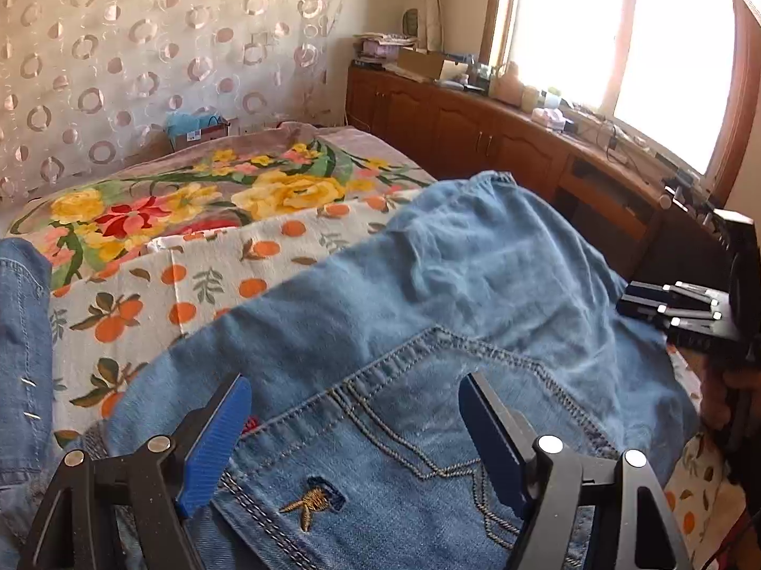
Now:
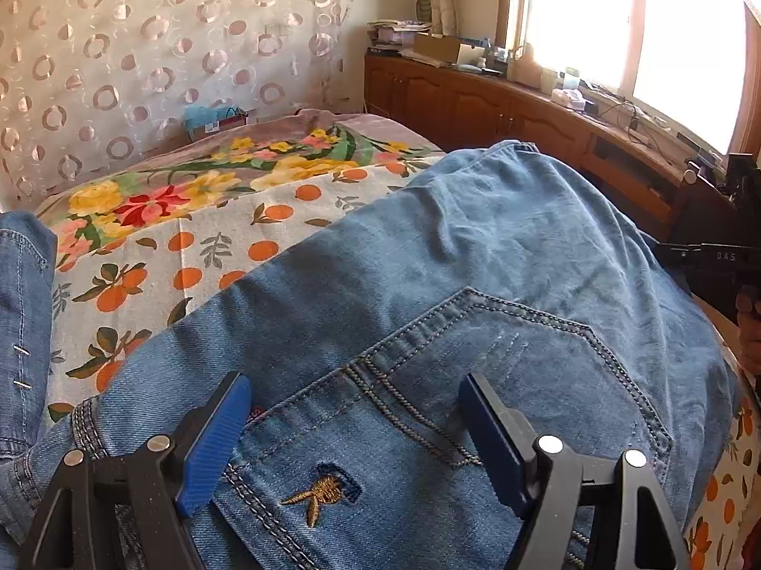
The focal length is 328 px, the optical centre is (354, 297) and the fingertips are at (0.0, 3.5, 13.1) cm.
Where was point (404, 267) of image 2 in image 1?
[380, 307]
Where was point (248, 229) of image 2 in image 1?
[238, 265]
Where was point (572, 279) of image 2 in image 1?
[534, 319]
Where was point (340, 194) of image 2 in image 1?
[324, 231]
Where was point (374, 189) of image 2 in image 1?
[356, 226]
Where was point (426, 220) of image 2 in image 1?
[401, 264]
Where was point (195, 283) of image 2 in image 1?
[190, 318]
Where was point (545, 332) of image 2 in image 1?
[502, 367]
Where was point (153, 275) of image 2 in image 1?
[149, 308]
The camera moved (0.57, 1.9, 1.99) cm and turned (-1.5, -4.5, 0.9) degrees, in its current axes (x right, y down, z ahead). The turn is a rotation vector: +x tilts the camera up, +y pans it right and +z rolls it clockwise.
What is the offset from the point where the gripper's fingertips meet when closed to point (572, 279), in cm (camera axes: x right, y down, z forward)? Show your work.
Match in image 1: (534, 319)
Lens distortion: too large to triangulate
Estimated depth ≈ 17.4 cm
Right of the camera ≈ 13.8 cm
Down from the camera ≈ -1.1 cm
Offset = (right, down, depth) - fingertips = (13.8, -1.1, 17.4) - (0.0, 3.5, 13.1) = (13.8, -4.6, 4.3) cm
Between the fingers? no
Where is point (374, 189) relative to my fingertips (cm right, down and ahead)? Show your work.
Match in image 1: (356, 226)
Lens distortion: too large to triangulate
Estimated depth ≈ 25.8 cm
Right of the camera ≈ 1.7 cm
Down from the camera ≈ -8.8 cm
Offset = (right, down, depth) - fingertips = (1.7, -8.8, 25.8) - (0.0, 3.5, 13.1) = (1.7, -12.3, 12.7) cm
Between the fingers? no
